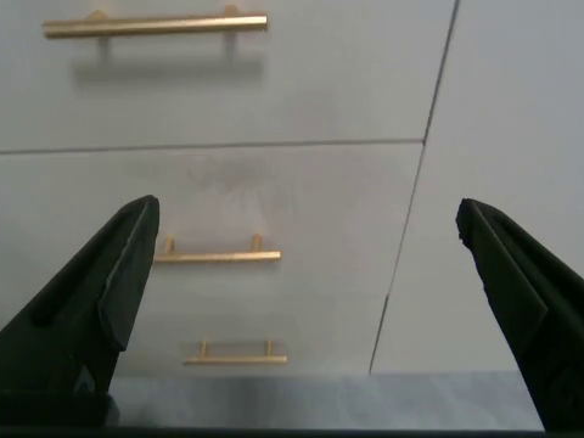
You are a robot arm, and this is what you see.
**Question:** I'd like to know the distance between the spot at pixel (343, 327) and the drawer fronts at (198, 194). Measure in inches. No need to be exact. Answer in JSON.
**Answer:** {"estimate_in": 12}

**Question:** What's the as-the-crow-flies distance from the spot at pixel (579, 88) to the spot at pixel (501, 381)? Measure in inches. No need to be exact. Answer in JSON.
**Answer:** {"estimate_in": 23}

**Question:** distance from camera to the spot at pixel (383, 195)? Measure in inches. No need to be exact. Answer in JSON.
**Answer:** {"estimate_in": 15}

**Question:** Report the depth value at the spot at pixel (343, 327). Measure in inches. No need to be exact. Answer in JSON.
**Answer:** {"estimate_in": 23}

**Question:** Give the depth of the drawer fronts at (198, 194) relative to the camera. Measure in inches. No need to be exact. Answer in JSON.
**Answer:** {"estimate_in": 15}

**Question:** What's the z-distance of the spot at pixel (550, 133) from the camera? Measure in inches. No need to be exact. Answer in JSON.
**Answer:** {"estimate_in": 14}

